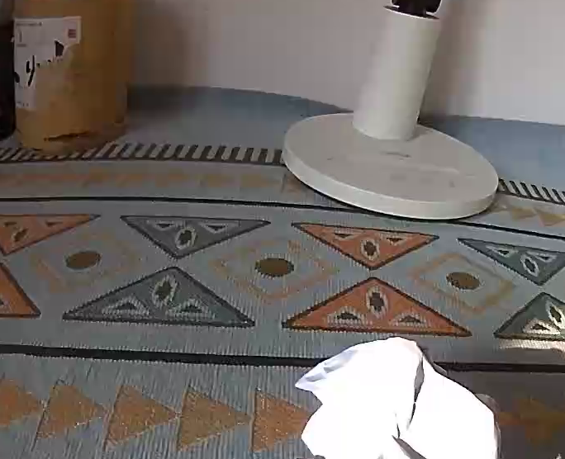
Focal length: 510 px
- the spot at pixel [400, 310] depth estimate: 0.228 metres
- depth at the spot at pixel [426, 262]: 0.266 metres
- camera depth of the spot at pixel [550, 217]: 0.337 metres
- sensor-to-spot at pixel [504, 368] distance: 0.199 metres
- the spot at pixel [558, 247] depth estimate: 0.302 metres
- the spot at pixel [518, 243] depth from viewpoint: 0.295 metres
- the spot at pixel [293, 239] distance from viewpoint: 0.272 metres
